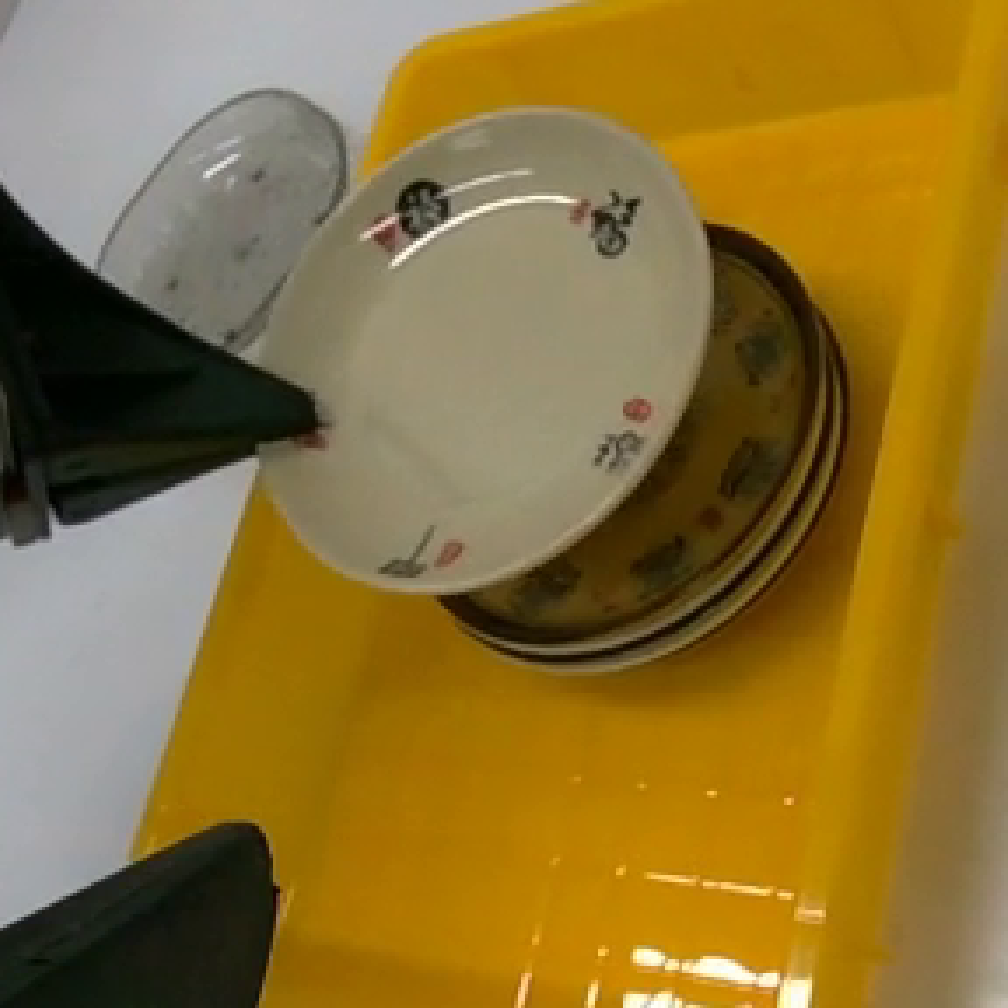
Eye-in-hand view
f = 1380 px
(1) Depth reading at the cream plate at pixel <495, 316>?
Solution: 410 mm.
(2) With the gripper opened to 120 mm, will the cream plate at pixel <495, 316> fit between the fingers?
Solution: No.
